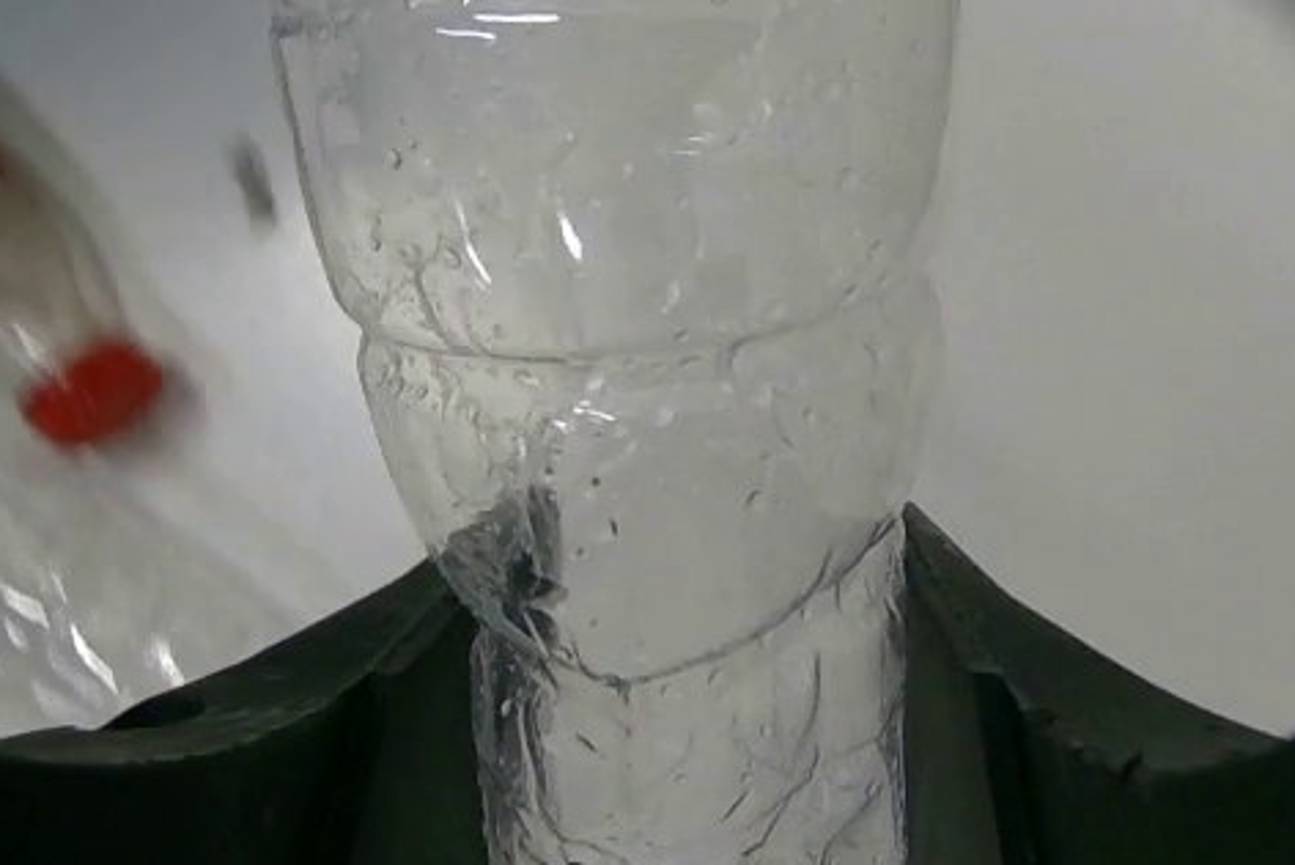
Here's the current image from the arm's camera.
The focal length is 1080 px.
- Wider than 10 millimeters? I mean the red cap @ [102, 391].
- Yep
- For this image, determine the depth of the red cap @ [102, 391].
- 13.4 inches.
